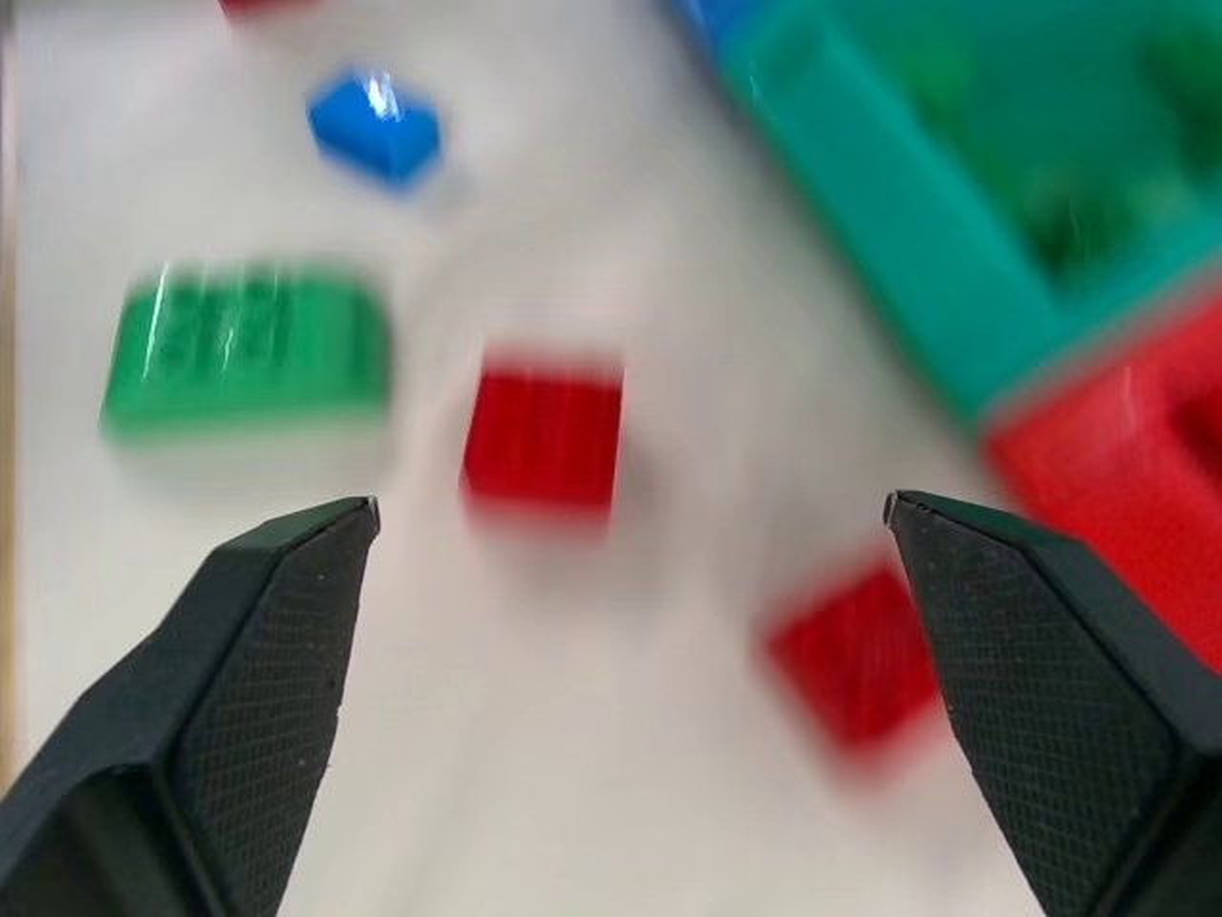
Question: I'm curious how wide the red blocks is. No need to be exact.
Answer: approx. 3 centimeters

